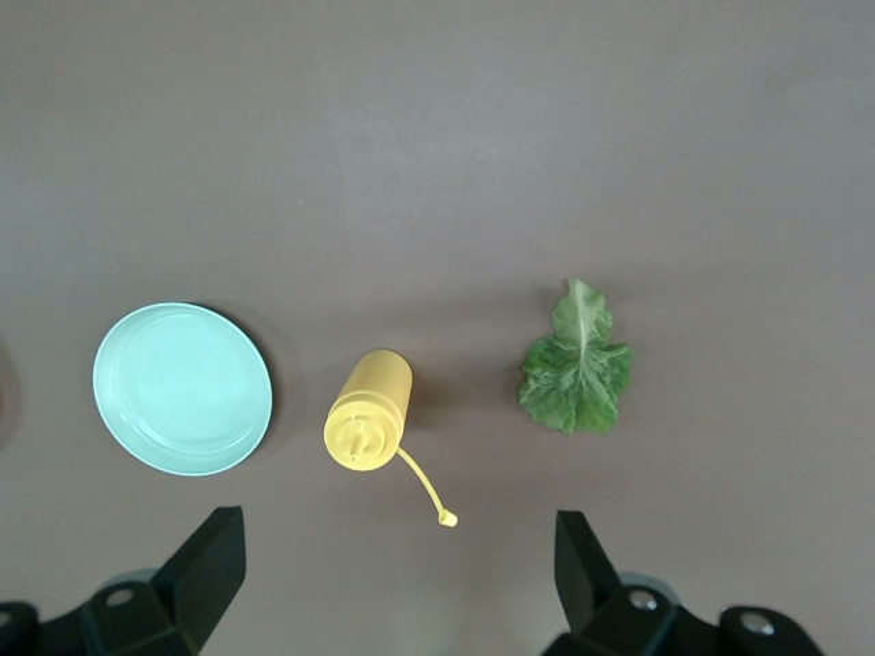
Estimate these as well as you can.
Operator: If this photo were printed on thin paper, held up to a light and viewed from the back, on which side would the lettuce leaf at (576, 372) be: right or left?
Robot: Left
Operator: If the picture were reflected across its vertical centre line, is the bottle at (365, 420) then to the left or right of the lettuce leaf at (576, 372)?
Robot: Right
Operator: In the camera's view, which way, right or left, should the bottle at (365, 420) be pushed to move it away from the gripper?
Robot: Left
